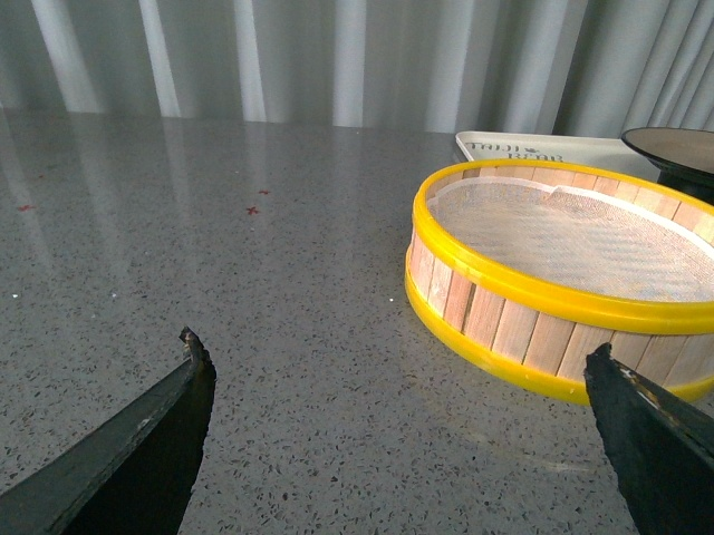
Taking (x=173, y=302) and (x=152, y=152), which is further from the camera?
(x=152, y=152)

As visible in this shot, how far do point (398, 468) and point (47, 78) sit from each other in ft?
2.70

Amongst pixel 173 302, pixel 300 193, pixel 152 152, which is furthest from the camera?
pixel 152 152

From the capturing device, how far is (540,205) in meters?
0.39

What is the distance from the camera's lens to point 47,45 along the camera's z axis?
25.93 inches

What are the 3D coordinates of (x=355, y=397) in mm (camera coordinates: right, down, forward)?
(-1, 65, 237)

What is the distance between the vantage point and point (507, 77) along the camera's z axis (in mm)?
696

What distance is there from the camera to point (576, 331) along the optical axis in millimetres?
219

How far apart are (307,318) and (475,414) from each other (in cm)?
12.1

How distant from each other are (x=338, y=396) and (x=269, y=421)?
0.126 ft

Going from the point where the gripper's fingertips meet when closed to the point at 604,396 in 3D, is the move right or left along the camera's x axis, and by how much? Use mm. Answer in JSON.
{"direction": "right", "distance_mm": 43}

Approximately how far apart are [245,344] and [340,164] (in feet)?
1.13

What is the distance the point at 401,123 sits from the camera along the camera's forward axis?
0.74 m

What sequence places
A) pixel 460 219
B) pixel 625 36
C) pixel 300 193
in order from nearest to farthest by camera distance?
pixel 460 219 < pixel 300 193 < pixel 625 36

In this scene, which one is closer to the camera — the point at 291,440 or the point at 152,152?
the point at 291,440

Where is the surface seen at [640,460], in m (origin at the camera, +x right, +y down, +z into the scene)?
(0.053, 0.035, 0.083)

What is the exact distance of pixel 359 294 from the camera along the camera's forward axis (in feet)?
1.04

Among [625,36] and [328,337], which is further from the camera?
[625,36]

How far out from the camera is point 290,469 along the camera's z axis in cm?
19.9

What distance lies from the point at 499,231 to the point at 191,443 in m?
0.31

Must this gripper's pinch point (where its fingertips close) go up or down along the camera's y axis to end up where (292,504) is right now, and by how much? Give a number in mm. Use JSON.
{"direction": "down", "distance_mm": 75}

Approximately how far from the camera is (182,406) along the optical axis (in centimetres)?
8.2

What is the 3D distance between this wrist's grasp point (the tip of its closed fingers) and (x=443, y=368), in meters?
0.17

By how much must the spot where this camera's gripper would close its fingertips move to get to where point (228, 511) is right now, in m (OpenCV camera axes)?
(-0.062, 0.076, 0.080)

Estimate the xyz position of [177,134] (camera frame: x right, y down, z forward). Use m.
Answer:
(-0.260, -0.204, 0.643)

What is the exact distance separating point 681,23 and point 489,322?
0.65 meters

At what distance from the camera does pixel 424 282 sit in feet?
0.93
